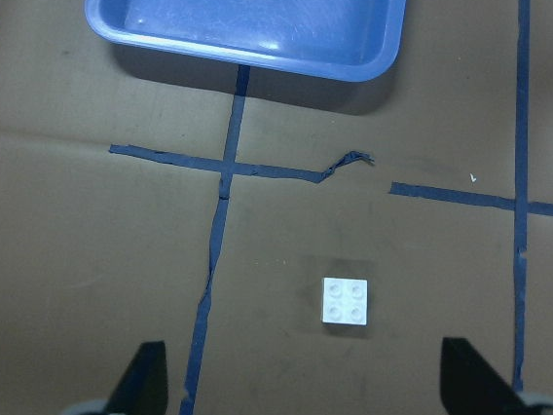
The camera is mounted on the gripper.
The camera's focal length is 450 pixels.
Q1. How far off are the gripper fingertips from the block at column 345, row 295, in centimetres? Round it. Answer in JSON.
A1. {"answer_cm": 18}

